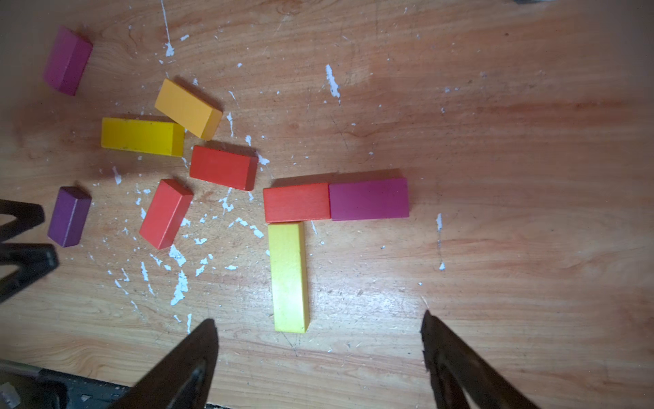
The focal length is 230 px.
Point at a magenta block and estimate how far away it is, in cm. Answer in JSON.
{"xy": [375, 199], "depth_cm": 17.9}
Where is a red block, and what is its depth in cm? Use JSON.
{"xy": [171, 200], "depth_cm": 22.1}
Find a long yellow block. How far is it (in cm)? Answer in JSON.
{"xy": [148, 137], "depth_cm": 22.3}
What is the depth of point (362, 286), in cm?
19.9
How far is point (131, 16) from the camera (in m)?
0.240
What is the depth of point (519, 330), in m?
0.172
